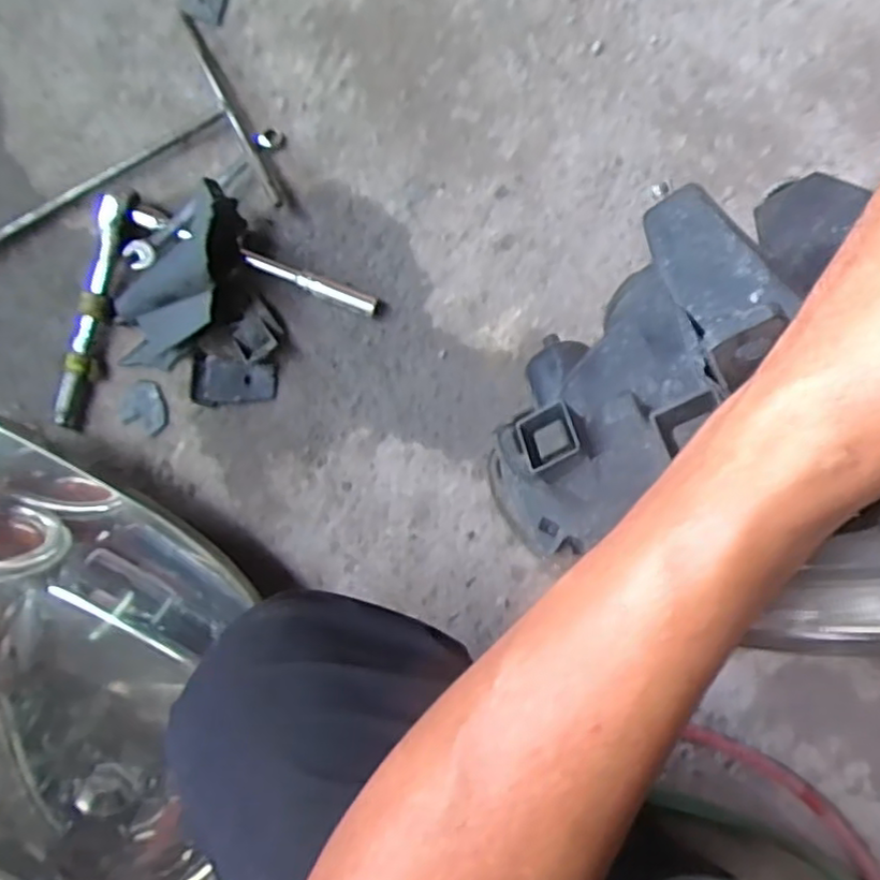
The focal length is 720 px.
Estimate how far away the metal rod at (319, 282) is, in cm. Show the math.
Edges: (242, 257), (380, 309)
Physical size ≈ 11.7 cm
Size in the image = sqrt((380 - 242)^2 + (309 - 257)^2) = 147 px
Distance = focal length * physical size / size in the image = 720 * 11.7 / 147 = 57.3 cm
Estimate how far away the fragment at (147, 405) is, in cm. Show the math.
Edges: (149, 380), (149, 436)
Physical size ≈ 4.6 cm
Size in the image = 436 - 380 = 56 px
Distance = focal length * physical size / size in the image = 720 * 4.6 / 56 = 59.1 cm
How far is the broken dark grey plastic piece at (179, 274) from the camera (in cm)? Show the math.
Edges: (237, 204), (124, 364)
Physical size ≈ 15.5 cm
Size in the image = sqrt((237 - 124)^2 + (364 - 204)^2) = 196 px
Distance = focal length * physical size / size in the image = 720 * 15.5 / 196 = 56.9 cm
